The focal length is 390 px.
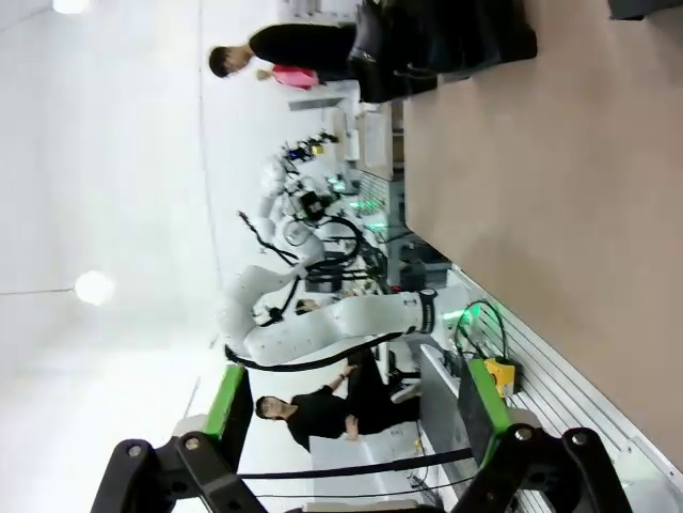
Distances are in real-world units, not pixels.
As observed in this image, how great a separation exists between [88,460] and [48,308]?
280.3 centimetres

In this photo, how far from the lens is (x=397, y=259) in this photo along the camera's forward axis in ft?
7.139

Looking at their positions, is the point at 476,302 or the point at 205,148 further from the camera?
the point at 205,148

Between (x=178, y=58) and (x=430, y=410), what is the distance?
473.8 cm

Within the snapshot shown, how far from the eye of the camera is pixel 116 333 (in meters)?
4.677

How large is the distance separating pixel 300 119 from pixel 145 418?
13.054ft

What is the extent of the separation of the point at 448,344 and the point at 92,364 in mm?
4582

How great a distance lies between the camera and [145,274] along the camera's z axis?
4.751 m

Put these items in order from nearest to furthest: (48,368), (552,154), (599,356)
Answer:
(599,356) < (552,154) < (48,368)

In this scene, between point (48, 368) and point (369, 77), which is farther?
point (48, 368)

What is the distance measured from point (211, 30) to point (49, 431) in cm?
495.2

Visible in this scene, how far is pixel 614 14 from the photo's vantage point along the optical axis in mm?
215

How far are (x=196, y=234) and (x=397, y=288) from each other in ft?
11.458

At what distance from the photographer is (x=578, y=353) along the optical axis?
411 millimetres

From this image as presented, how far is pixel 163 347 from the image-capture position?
456.1 centimetres

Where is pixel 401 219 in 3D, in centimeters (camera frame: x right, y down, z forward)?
(33.5, -25.4, 216.1)

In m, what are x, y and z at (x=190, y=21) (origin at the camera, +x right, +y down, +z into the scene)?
(-1.908, -3.037, 3.908)

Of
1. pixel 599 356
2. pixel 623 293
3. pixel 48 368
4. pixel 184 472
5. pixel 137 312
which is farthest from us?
pixel 137 312

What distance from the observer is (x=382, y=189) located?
2.213m

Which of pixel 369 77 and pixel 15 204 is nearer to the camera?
pixel 369 77

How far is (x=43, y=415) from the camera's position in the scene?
2.991m

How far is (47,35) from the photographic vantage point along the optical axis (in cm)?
325.3

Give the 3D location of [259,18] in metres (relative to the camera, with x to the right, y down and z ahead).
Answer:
(-1.058, -3.135, 4.164)
